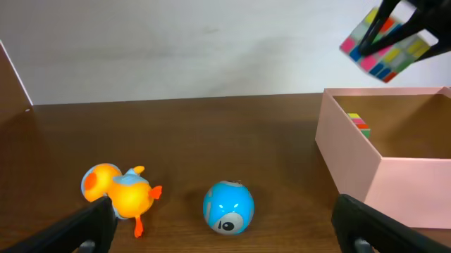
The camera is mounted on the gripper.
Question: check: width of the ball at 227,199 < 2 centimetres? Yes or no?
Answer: No

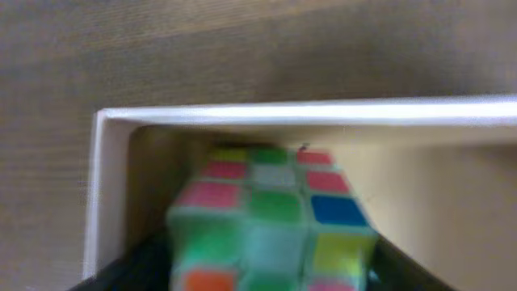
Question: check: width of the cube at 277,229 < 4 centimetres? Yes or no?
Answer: Yes

